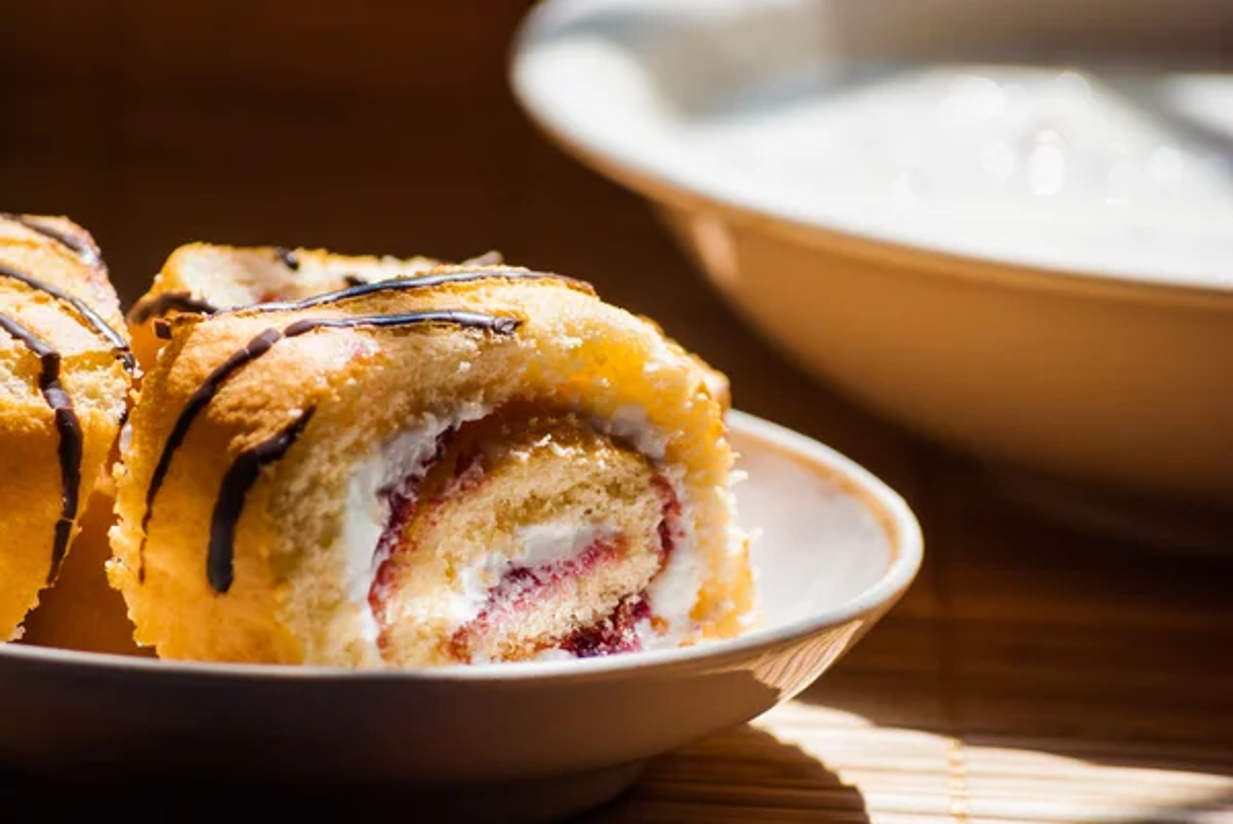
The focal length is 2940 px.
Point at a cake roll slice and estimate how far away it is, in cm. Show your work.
Pixel: (430, 481)
Endpoints: (122, 481), (726, 475)
Size in pixels = sqrt((726 - 122)**2 + (481 - 475)**2) = 604 px
Physical size ~ 8.0 cm
Distance = focal length * physical size / size in pixels = 2940 * 8.0 / 604 = 38.9 cm
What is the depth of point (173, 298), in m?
0.440
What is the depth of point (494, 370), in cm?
39.3
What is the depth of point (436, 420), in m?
0.388
